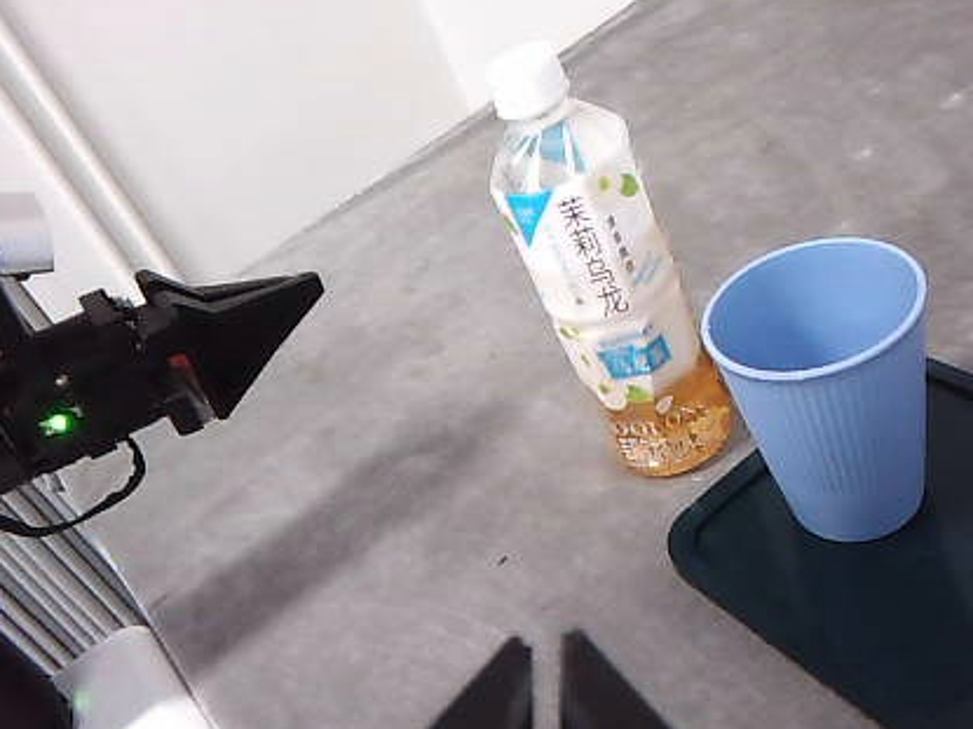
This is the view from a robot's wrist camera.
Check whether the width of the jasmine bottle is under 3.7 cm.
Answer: nope
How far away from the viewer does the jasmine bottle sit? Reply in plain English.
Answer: Seen from the camera, the jasmine bottle lies at a depth of 43.4 cm.
